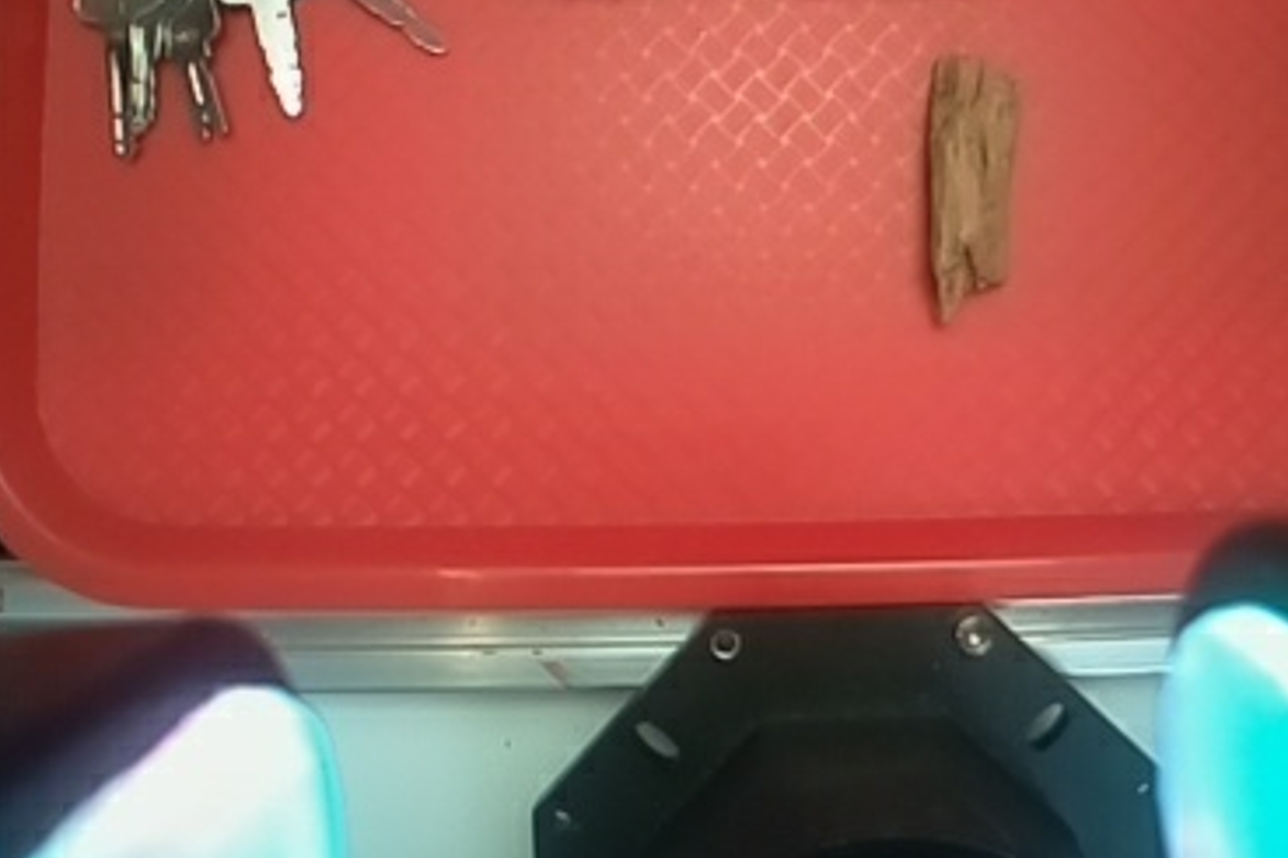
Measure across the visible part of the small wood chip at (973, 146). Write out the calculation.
Actual span ≈ 6.0 cm
Edges: (973, 57), (973, 295)
Apparent span = 295 - 57 = 238 px
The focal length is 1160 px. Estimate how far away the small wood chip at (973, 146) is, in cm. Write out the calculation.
Depth = focal length * actual span / apparent span = 1160 * 6.0 / 238 = 29.2 cm
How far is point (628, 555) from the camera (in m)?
0.281
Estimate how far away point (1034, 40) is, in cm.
29.8
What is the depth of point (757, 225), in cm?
29.4
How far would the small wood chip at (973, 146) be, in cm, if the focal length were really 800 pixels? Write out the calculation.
Depth = focal length * actual span / apparent span = 800 * 6.0 / 238 = 20.2 cm
